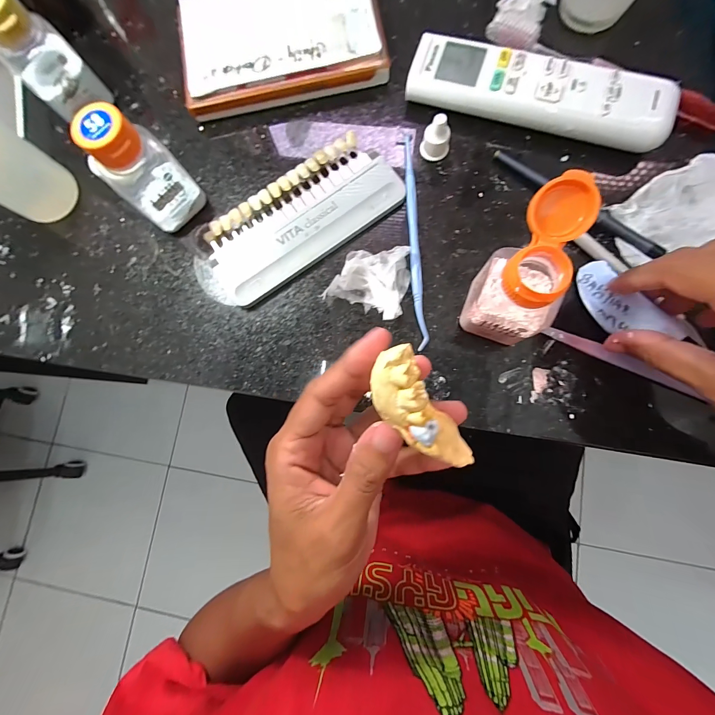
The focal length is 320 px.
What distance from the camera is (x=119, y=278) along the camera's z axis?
0.792ft

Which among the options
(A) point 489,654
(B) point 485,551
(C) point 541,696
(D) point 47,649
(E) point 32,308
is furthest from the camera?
(D) point 47,649

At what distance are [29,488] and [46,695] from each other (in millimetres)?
691

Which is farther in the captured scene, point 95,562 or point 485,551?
point 95,562

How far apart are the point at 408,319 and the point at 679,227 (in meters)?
0.19

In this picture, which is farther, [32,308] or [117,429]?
[117,429]

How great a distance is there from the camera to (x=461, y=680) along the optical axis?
17.8 centimetres

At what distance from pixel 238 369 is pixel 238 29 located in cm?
25.5

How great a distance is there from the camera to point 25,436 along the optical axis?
1009 mm

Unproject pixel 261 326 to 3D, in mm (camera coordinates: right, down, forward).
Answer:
(-69, -22, 228)

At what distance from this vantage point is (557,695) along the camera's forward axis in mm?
180

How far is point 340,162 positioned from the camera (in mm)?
237

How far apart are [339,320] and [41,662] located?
1671 mm

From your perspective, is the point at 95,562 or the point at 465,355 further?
the point at 95,562

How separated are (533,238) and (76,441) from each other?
4.622ft

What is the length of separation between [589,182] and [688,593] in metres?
1.35

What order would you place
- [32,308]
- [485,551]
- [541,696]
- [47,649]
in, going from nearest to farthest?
[541,696]
[32,308]
[485,551]
[47,649]

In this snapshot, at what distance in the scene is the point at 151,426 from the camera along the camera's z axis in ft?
3.81

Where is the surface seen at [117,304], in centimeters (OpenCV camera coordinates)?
(-17.9, -4.0, 23.7)

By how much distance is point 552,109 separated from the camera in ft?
0.71

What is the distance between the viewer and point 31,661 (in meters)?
1.03

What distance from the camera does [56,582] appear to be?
106.1 cm

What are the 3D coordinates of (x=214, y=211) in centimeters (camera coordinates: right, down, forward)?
(-11.1, -11.3, 24.6)
